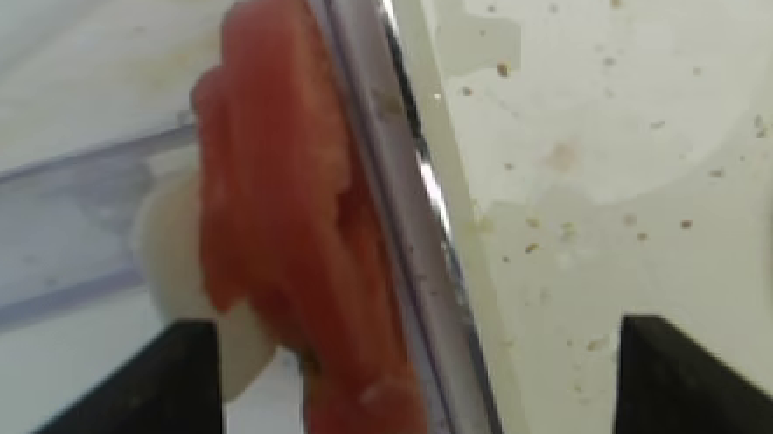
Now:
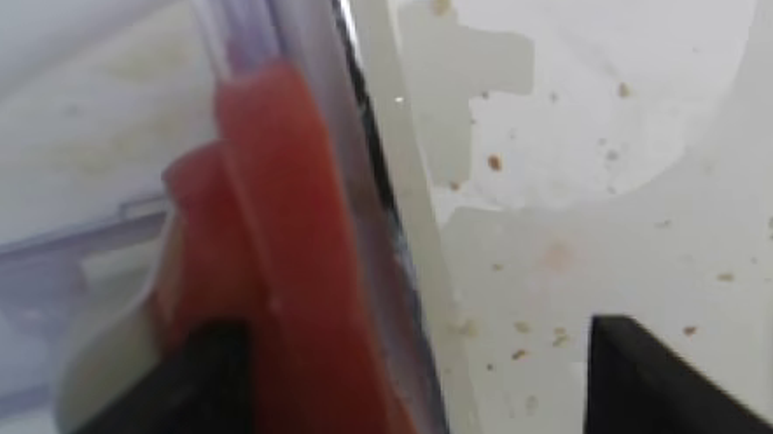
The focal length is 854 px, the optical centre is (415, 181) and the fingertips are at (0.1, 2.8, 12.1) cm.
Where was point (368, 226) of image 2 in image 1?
[393, 131]
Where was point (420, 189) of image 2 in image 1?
[438, 96]
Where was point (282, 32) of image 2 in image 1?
out of view
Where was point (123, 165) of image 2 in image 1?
[181, 76]
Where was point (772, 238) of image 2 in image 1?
[758, 137]
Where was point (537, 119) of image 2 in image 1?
[539, 30]
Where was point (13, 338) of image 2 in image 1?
[89, 232]
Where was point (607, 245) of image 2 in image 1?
[607, 145]
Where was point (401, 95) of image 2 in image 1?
[418, 10]
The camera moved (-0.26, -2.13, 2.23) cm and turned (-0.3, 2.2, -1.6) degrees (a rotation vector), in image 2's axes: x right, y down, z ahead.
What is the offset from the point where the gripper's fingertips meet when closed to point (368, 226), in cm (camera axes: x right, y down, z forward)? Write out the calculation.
Match in image 1: (393, 131)
Lens distortion: small
Corrected for the turn = (393, 131) rotated by (0.3, -2.2, 1.6) degrees = (362, 125)
Disparity in y = 125 − 226 = -101 px
Pixels from centre = 125 − 181 = -56 px
Depth = (focal length × move down − pixels from centre × move ahead) ÷ disparity = (854 × (-2.13) − (-56) × 2.23) ÷ (-101) = (-1819.02 − (-124.88)) ÷ (-101) = -1694.14 ÷ (-101) = 16.8 cm
Right of the camera = (x − centre x) × depth ÷ focal length = (368 − 415) × 16.8 ÷ 854 = -0.9 cm
Down from the camera = (y − centre y) × depth ÷ focal length = (226 − 181) × 16.8 ÷ 854 = 0.9 cm
Offset = (right, down, depth) − fingertips = (-0.9, 0.9, 16.8) − (0.1, 2.8, 12.1) = (-1.0, -1.9, 4.7) cm
Between the fingers? no
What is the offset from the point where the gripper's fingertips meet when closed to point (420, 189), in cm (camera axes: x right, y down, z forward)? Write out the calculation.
Match in image 1: (438, 96)
Lens distortion: small
Corrected for the turn = (438, 96) rotated by (0.3, -2.2, 1.6) degrees = (408, 92)
Disparity in y = 92 − 189 = -97 px
Pixels from centre = 92 − 181 = -89 px
Depth = (focal length × move down − pixels from centre × move ahead) ÷ disparity = (854 × (-2.13) − (-89) × 2.23) ÷ (-97) = (-1819.02 − (-198.47)) ÷ (-97) = -1620.55 ÷ (-97) = 16.7 cm
Right of the camera = (x − centre x) × depth ÷ focal length = (420 − 415) × 16.7 ÷ 854 = 0.1 cm
Down from the camera = (y − centre y) × depth ÷ focal length = (189 − 181) × 16.7 ÷ 854 = 0.2 cm
Offset = (right, down, depth) − fingertips = (0.1, 0.2, 16.7) − (0.1, 2.8, 12.1) = (0.0, -2.6, 4.6) cm
Between the fingers? no
